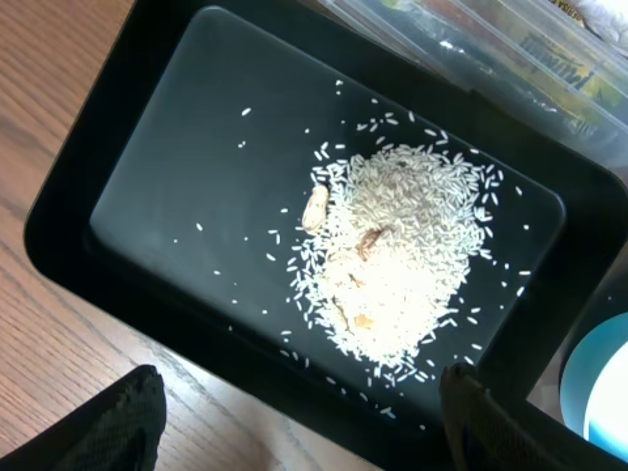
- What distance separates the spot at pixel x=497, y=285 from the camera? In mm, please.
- I'd say 252 mm.
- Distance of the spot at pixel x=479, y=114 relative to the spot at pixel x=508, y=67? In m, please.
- roughly 0.028 m
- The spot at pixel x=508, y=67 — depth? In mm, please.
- The camera is 221 mm from the spot at pixel x=508, y=67.
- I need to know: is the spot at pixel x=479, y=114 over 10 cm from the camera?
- yes
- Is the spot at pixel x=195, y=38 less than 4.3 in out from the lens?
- no
